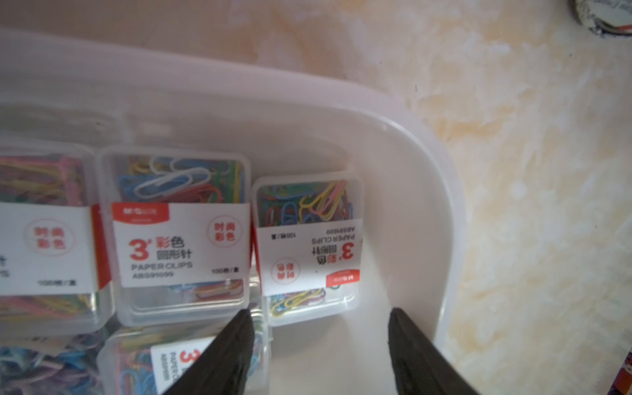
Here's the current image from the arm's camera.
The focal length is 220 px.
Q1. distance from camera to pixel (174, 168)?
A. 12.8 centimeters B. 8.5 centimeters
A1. B

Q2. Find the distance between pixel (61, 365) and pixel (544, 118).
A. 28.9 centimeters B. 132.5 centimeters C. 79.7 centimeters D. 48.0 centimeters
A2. A

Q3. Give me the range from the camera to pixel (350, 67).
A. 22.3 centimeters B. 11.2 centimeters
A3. B

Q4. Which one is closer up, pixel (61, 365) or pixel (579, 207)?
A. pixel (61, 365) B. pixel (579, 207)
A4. A

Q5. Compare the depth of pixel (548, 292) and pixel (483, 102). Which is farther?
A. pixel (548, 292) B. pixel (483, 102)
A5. A

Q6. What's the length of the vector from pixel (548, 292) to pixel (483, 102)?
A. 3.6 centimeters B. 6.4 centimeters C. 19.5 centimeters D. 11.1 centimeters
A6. C

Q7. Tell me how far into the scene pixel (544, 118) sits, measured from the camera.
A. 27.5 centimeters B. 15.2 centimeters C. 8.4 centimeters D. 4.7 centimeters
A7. B

